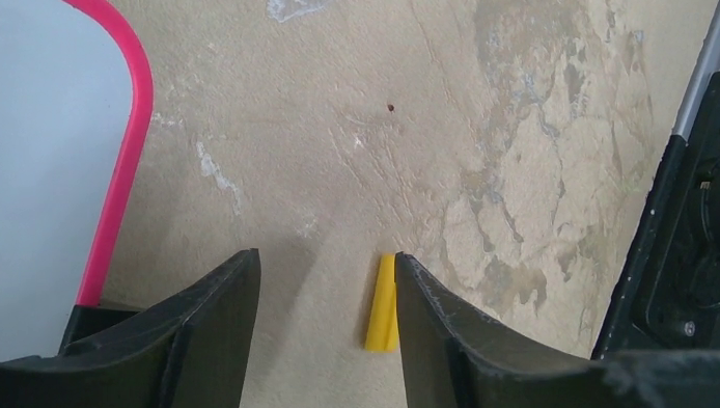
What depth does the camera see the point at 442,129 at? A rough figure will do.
The point at 442,129 sits about 8 in away.
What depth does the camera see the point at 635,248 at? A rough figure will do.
The point at 635,248 sits about 11 in away.
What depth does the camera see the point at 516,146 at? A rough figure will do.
The point at 516,146 sits about 9 in away.
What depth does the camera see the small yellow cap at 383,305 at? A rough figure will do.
The small yellow cap at 383,305 sits about 8 in away.
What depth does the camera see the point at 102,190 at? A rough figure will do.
The point at 102,190 sits about 5 in away.
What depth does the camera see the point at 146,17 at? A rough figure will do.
The point at 146,17 sits about 6 in away.
